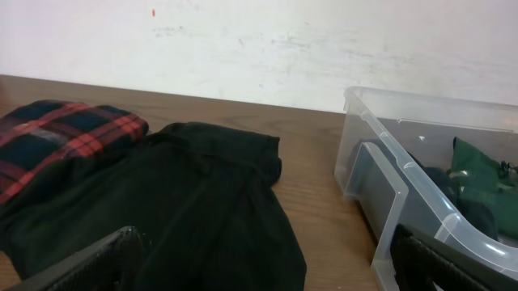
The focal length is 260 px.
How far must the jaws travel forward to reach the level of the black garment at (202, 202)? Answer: That'd be 13.3 cm.
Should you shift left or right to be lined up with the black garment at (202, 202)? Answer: Left, I think.
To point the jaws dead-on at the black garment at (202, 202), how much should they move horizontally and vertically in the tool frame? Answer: It's 5.5 cm to the left and 8.9 cm down.
